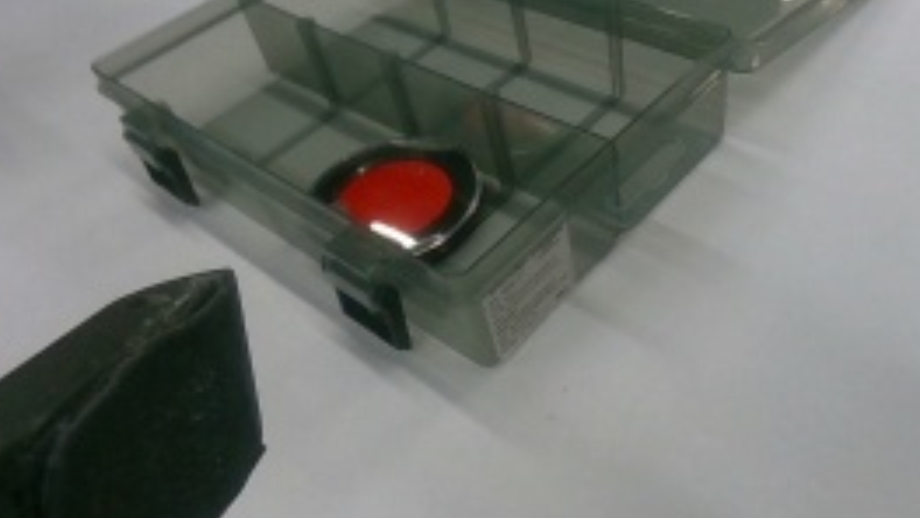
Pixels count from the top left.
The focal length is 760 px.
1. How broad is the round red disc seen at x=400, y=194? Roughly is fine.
4cm
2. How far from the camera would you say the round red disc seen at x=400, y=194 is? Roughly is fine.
26cm
